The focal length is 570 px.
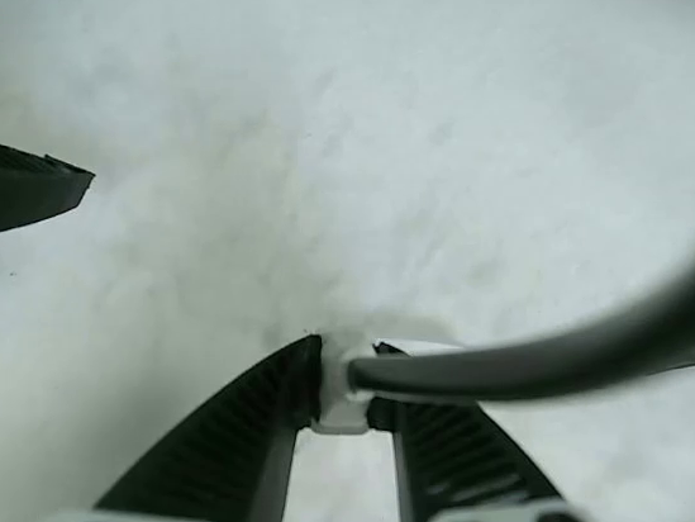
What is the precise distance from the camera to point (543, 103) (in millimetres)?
239

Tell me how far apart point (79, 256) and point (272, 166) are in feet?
0.255

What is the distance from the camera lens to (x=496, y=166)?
228 millimetres

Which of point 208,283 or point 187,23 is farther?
point 187,23

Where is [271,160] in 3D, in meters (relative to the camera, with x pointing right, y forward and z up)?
(-0.030, 0.227, 0.040)

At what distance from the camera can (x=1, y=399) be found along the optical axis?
0.195 metres

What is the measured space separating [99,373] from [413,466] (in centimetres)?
14.2

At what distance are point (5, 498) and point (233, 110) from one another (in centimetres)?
15.7

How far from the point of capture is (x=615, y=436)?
0.191 m

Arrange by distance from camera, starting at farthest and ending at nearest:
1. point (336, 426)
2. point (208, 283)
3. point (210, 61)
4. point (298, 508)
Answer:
point (210, 61) → point (208, 283) → point (298, 508) → point (336, 426)

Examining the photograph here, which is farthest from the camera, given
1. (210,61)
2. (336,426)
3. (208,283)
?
(210,61)

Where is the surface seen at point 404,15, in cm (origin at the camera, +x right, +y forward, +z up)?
(2.5, 25.4, 10.8)

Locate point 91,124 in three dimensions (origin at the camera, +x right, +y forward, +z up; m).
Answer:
(-0.101, 0.232, 0.054)

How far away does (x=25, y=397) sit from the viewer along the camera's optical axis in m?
0.195

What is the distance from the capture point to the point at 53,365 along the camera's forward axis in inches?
7.82

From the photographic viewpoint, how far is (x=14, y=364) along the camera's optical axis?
0.199 metres

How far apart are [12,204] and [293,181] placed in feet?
0.337

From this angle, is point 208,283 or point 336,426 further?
point 208,283

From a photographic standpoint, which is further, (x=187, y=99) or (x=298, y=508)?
(x=187, y=99)

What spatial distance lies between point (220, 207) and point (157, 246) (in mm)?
27

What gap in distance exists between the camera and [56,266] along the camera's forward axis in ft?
0.692

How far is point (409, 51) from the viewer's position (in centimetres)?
24.7

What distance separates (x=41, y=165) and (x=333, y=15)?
5.84 inches
